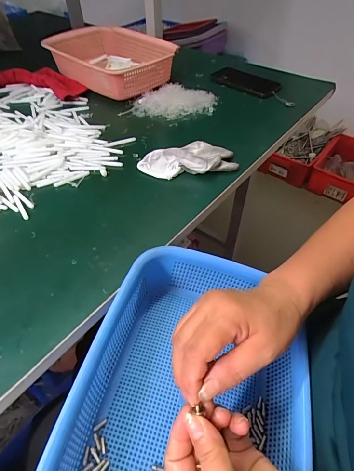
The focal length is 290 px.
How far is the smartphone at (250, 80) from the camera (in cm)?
68.5
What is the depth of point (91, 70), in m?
0.658
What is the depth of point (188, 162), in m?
0.457
